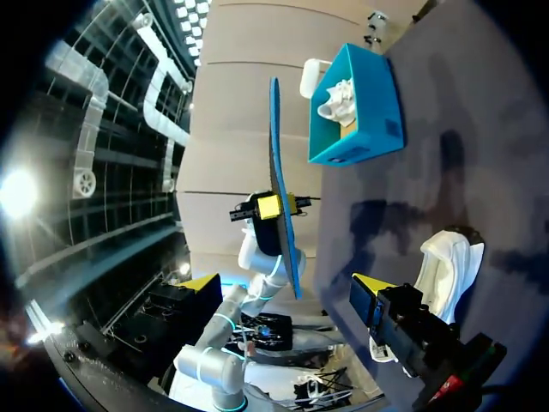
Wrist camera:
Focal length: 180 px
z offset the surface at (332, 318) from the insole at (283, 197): 50 cm
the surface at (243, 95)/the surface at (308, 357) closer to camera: The surface at (243, 95)
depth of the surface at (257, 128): 170 cm
